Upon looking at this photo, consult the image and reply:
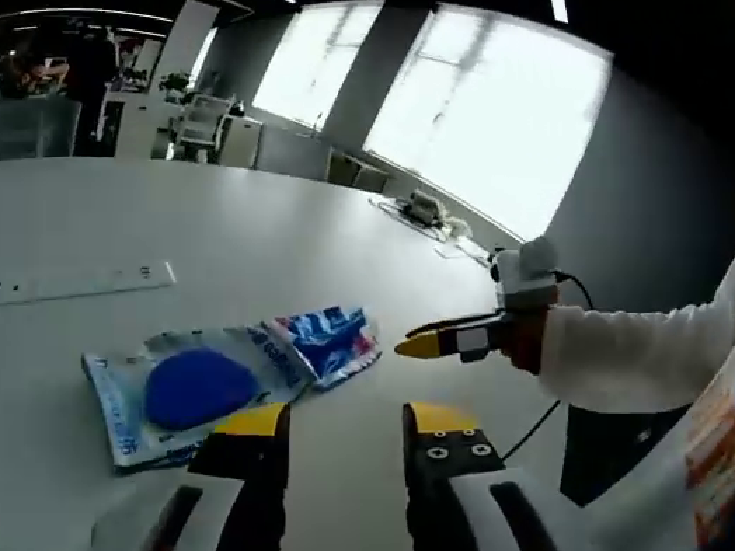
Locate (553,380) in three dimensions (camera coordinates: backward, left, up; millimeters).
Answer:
(-243, -189, -105)

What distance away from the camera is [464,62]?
1.949m

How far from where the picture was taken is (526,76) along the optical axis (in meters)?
1.679

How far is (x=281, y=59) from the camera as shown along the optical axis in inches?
127.12

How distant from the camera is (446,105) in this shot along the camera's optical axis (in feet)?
6.945

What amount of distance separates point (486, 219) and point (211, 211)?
1.934m

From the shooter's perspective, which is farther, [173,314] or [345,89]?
[345,89]

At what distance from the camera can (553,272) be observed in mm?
268

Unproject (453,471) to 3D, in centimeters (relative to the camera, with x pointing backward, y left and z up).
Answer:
(-6.6, -2.5, -5.4)

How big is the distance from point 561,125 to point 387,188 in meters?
1.552

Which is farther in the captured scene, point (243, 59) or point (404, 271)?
point (243, 59)

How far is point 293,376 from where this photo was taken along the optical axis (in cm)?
28.4

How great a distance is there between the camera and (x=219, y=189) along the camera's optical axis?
667 millimetres

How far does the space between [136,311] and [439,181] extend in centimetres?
230.6

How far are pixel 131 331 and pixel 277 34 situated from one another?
16.098ft

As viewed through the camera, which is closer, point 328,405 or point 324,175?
point 328,405

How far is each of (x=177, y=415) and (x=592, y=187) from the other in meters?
2.263

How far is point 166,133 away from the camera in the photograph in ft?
7.344

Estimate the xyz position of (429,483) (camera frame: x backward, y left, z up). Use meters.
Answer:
(-0.064, -0.018, -0.055)

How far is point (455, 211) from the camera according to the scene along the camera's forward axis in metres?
2.168

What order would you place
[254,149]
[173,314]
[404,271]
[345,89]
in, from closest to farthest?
[173,314] → [404,271] → [345,89] → [254,149]

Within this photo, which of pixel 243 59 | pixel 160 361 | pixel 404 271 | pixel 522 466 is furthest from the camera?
pixel 243 59

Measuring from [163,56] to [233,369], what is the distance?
5789 mm
